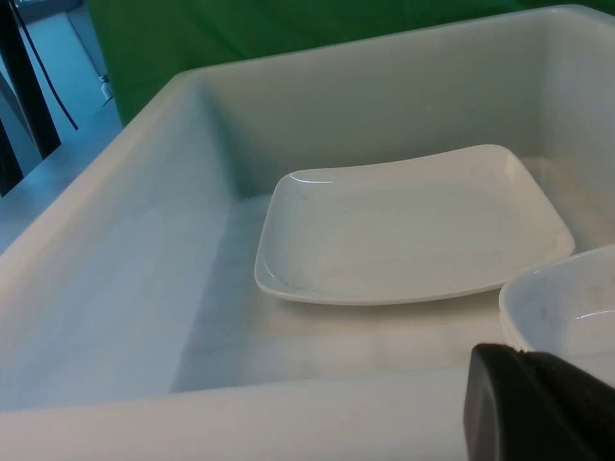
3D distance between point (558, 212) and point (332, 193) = 200 millimetres.
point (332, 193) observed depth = 549 millimetres.
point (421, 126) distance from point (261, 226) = 185 millimetres.
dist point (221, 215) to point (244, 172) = 68 millimetres.
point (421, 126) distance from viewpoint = 565 millimetres.
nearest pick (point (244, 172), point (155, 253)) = Point (155, 253).
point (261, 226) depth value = 536 millimetres.
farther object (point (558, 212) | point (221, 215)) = Point (221, 215).
